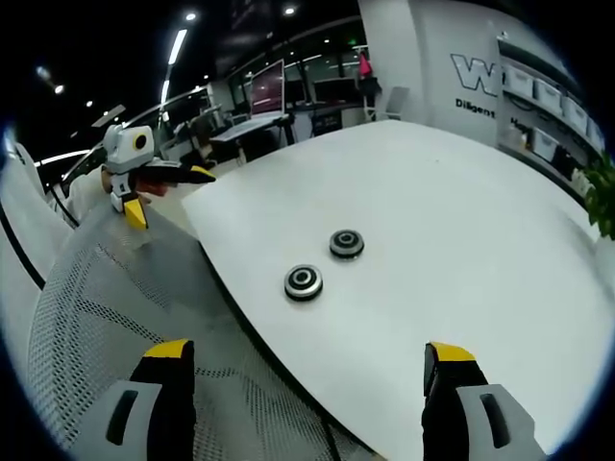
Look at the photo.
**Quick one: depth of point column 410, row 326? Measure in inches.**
7

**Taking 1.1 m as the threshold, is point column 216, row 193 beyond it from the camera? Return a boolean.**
False

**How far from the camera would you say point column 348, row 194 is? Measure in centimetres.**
37

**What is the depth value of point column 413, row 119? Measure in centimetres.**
167

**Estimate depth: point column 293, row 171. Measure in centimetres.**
49

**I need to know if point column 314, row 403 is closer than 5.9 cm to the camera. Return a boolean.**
False

